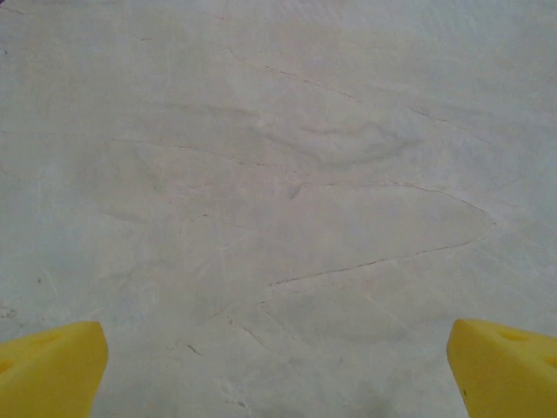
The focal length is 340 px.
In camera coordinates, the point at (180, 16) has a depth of 276 millimeters.
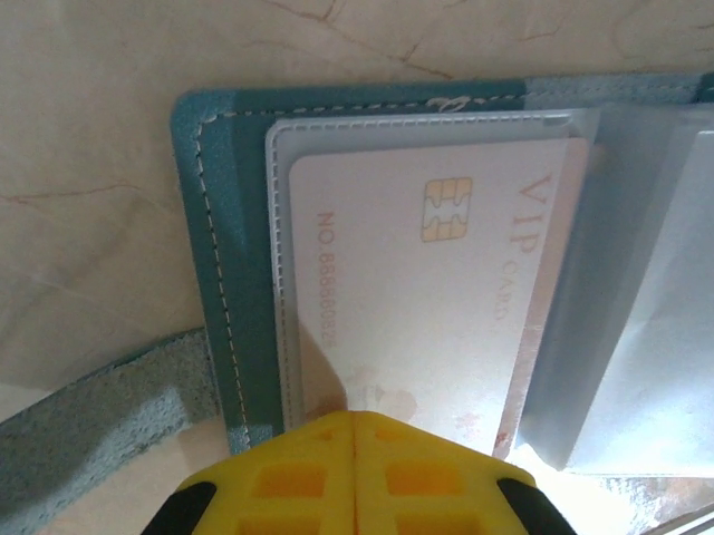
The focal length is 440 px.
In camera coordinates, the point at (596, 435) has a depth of 112 millimeters.
